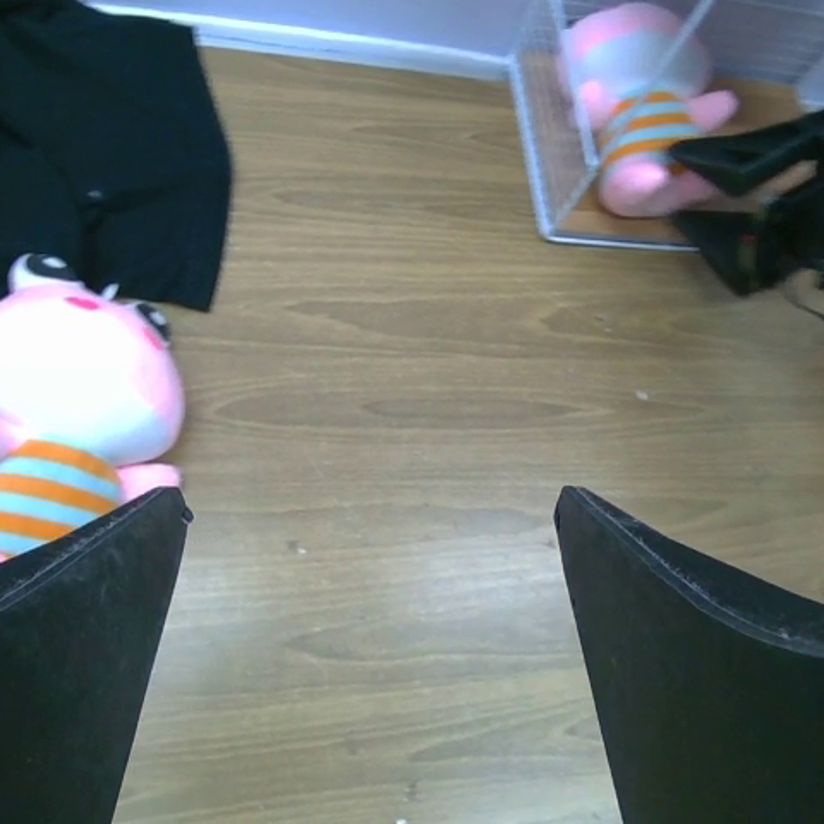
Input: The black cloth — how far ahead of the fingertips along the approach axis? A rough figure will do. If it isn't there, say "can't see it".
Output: 0.33 metres
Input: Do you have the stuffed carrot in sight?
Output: no
